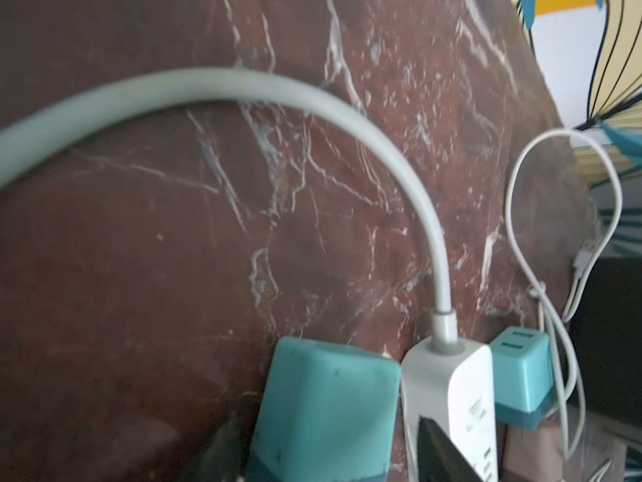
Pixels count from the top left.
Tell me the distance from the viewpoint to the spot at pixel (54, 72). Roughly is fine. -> Approximately 3 inches.
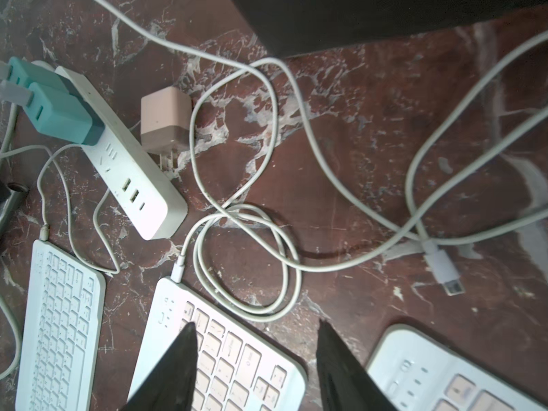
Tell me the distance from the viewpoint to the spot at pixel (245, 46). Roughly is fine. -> Approximately 7 inches.
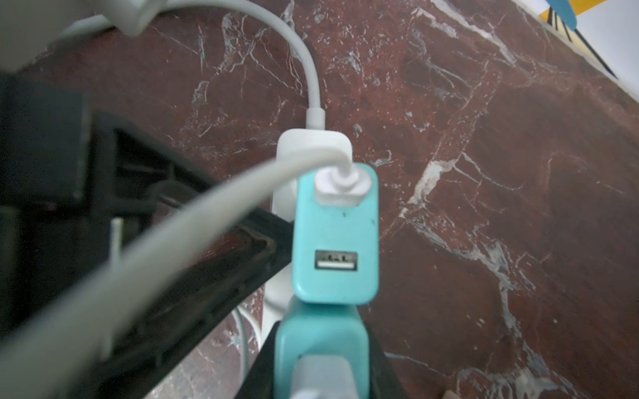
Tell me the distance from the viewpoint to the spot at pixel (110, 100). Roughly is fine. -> Approximately 6 inches.
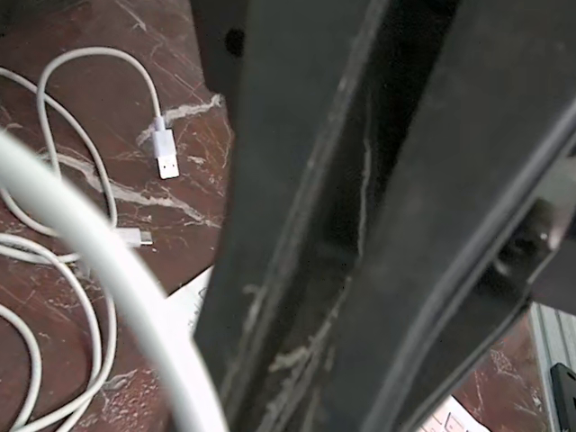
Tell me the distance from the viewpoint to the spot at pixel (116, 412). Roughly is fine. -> Approximately 11 inches.
